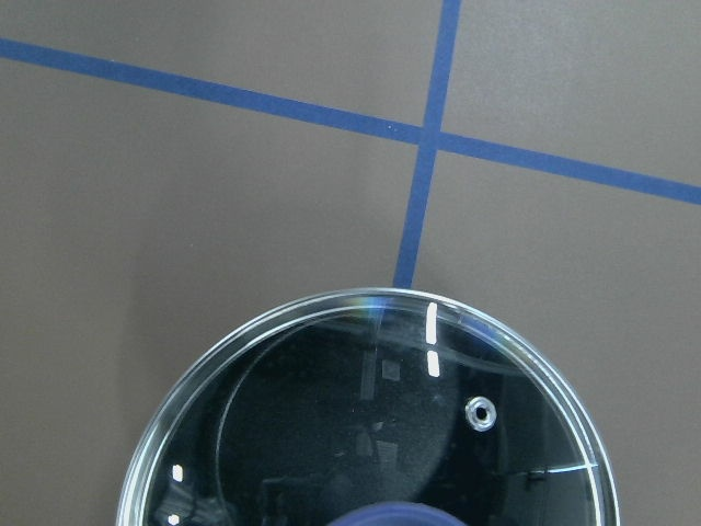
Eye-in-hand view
Could you tell me how far apart the spot at (457, 271) and the spot at (267, 176) really are in cm? Round it. Leave out the unit.
Answer: 11
Can you tell me whether the spot at (311, 316) or the spot at (267, 176) is closer to the camera?
Answer: spot at (311, 316)
Give the depth of the spot at (24, 156) relative to the camera. Report lengths in cm. Round it. Leave out the unit.
Answer: 26
how about the spot at (116, 464), is it farther than 13 cm from the camera
Yes or no?
Answer: Yes.
Range to the spot at (457, 271) in cm? Round it. Leave out the unit.
Answer: 27
how far the spot at (116, 464) from the spot at (351, 91)
Report lengths in cm. Round it. Leave out the unit.
Answer: 23
Not the pixel distance, the real one: how far is the spot at (311, 316) from the spot at (24, 156) in cm? Round it. Leave out the unit.
Answer: 18
Distance from camera to the spot at (351, 91): does it exceed 50 cm? Yes or no?
Answer: No.
